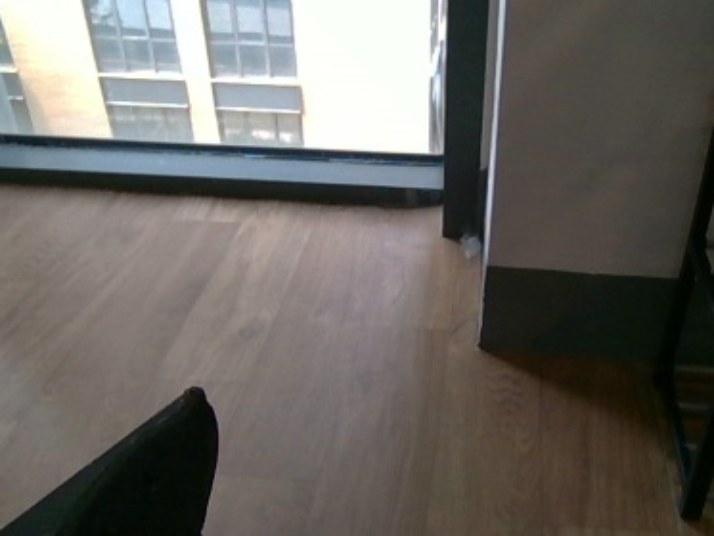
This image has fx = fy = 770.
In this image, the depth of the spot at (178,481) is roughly 9.1 centimeters.
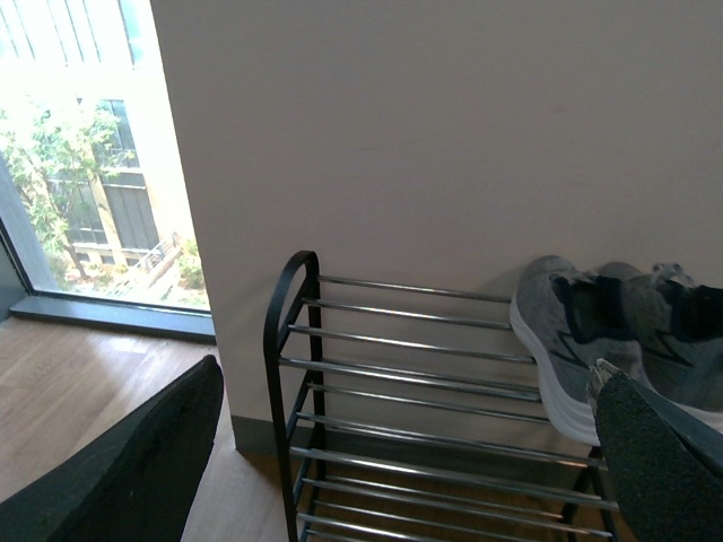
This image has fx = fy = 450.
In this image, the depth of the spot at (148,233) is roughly 143.5 centimeters.
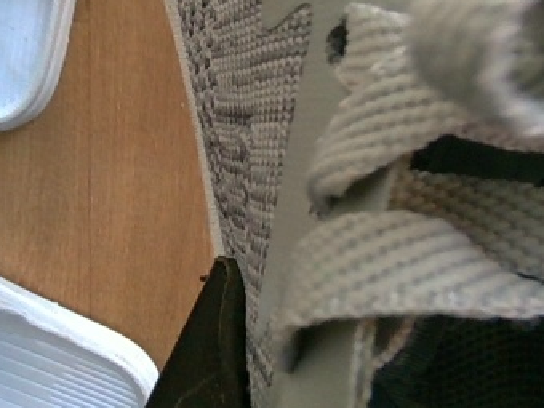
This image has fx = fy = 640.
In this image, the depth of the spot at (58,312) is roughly 34.3 centimeters.
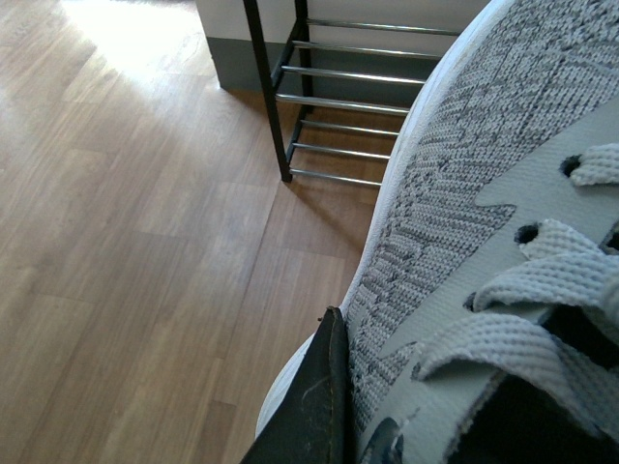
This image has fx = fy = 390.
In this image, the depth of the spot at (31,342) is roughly 59.3 centimeters.
